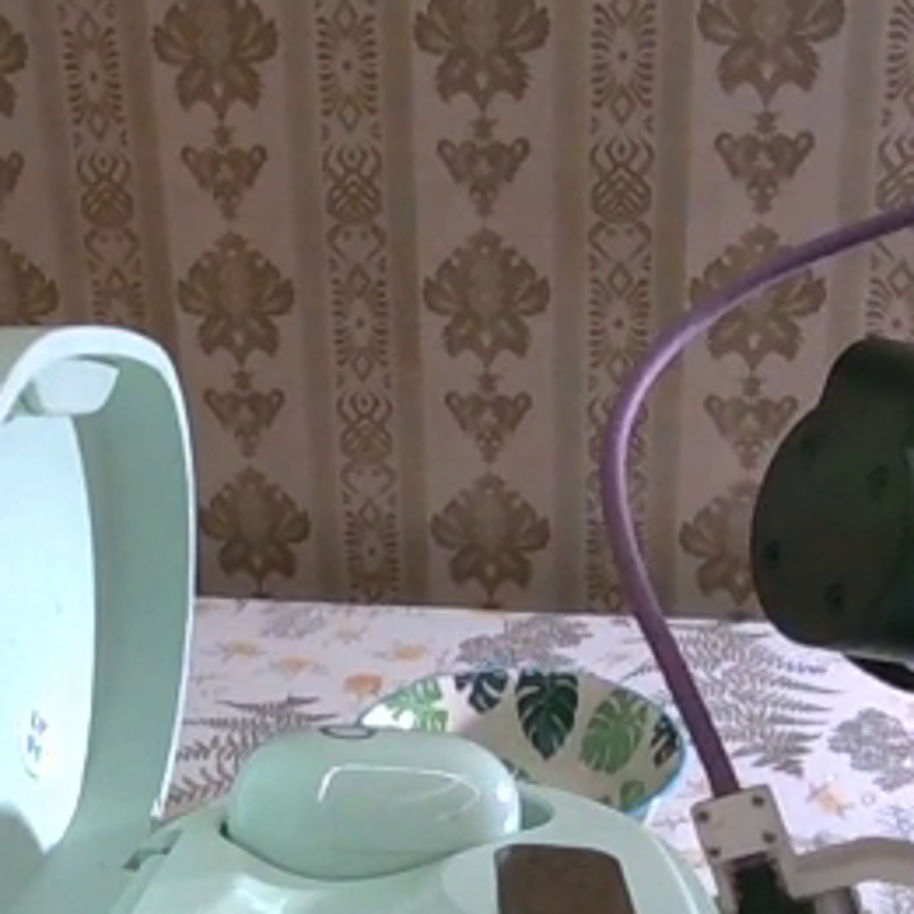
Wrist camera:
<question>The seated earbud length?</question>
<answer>Approx. 2.0 cm.</answer>
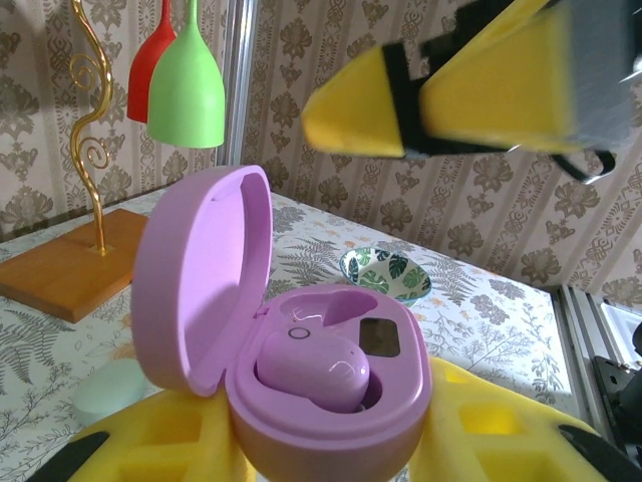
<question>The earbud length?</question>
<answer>Approx. 2.0 cm.</answer>
